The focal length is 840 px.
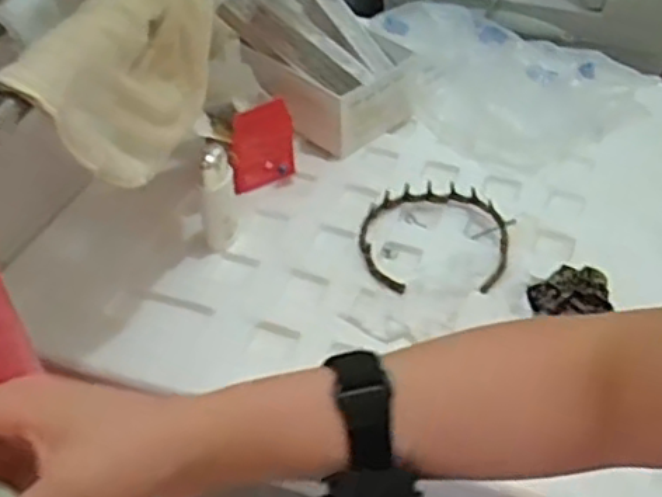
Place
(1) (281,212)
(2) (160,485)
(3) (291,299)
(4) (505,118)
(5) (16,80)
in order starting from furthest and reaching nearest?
1. (4) (505,118)
2. (1) (281,212)
3. (3) (291,299)
4. (5) (16,80)
5. (2) (160,485)

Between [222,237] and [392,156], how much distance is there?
0.768ft

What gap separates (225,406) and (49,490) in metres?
0.075

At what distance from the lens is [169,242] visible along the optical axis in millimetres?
820

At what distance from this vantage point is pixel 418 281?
74.9 cm

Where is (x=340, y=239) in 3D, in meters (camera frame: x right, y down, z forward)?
(0.011, -0.009, 0.833)

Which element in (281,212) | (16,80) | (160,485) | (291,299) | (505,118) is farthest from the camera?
(505,118)

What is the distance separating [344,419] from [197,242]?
460mm

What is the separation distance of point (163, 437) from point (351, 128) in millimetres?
589

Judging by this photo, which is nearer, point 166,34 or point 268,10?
point 166,34

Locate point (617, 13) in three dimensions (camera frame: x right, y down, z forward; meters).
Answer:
(0.407, -0.335, 1.147)

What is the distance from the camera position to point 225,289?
30.39 inches

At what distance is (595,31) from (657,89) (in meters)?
0.243

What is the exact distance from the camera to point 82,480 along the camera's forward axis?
0.360m

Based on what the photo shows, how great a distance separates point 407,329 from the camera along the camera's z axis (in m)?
0.721

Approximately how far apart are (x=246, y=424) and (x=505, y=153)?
63.4 cm

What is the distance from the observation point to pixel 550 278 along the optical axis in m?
0.772

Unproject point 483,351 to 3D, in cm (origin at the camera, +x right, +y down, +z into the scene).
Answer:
(7.2, 4.9, 39.3)

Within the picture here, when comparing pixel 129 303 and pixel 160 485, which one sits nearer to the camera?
pixel 160 485

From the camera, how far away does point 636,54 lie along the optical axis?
3.903ft

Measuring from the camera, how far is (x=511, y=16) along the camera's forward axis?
1.187m

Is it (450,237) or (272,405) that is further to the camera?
(450,237)

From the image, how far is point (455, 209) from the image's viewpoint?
2.771 feet
